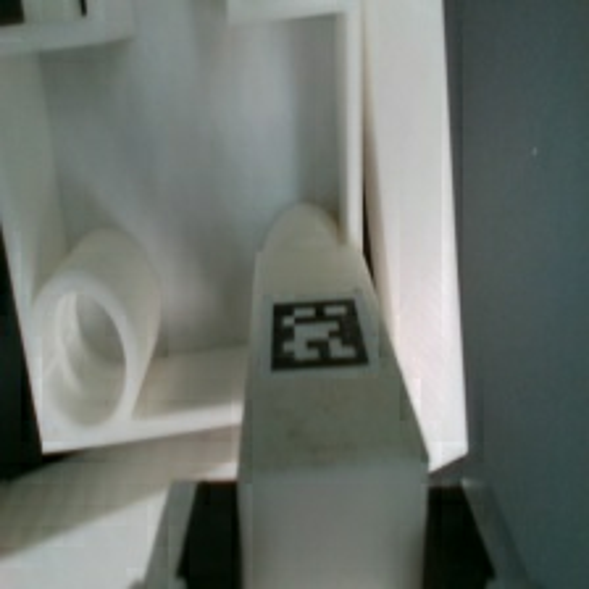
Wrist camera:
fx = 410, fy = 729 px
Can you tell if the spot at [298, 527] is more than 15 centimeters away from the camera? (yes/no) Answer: no
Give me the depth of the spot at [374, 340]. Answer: 8.8 centimeters
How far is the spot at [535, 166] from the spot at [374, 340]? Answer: 9.8 centimeters
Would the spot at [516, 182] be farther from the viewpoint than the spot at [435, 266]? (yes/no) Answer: yes
